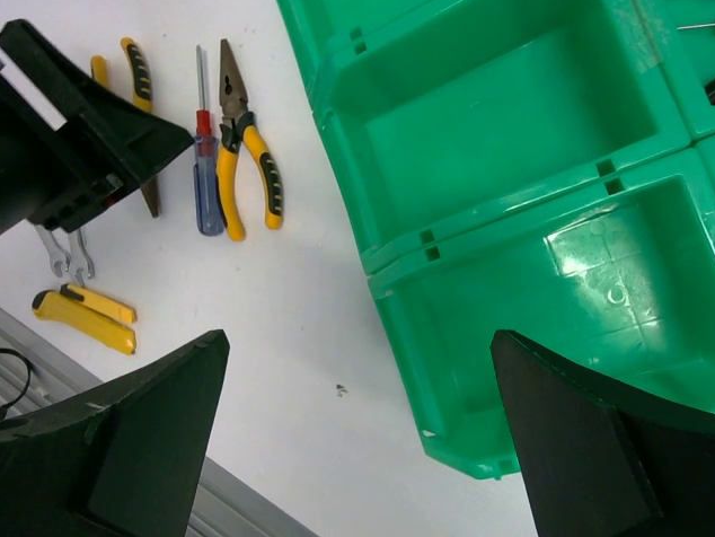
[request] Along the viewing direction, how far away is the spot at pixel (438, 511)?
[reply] The distance between the lens and the spot at pixel (438, 511) is 30.7 centimeters.
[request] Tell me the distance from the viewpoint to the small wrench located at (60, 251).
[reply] In camera coordinates, the small wrench located at (60, 251) has a depth of 44.4 centimeters.
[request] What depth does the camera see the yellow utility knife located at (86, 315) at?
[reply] The camera sees the yellow utility knife located at (86, 315) at a depth of 42.0 centimeters.
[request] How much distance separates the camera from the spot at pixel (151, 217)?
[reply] The distance from the camera to the spot at pixel (151, 217) is 40.0 centimeters.
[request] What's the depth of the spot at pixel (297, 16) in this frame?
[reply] The camera is separated from the spot at pixel (297, 16) by 29.5 centimeters.
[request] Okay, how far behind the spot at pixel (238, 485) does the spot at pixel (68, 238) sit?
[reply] Subtracting the depth of the spot at pixel (238, 485) from that of the spot at pixel (68, 238) gives 7.1 centimeters.
